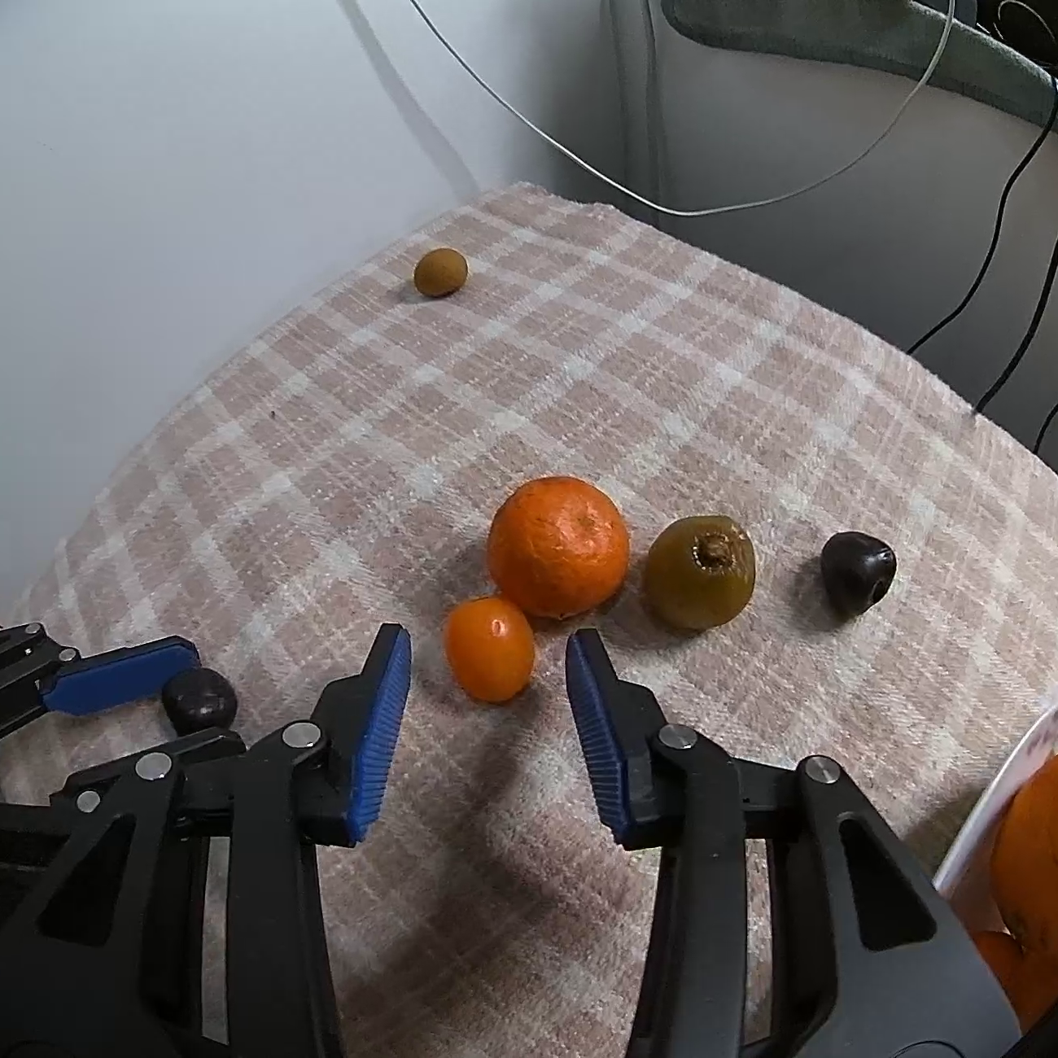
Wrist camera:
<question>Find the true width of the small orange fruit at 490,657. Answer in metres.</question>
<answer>Roughly 0.023m</answer>
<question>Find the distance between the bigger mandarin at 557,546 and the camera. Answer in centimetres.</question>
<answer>Roughly 12.4cm</answer>
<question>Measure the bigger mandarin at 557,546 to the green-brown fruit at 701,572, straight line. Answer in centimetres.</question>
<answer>Roughly 3.8cm</answer>
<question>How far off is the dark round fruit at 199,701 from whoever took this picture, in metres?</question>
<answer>Roughly 0.127m</answer>
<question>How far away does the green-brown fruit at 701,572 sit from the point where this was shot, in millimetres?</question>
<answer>Roughly 118mm</answer>
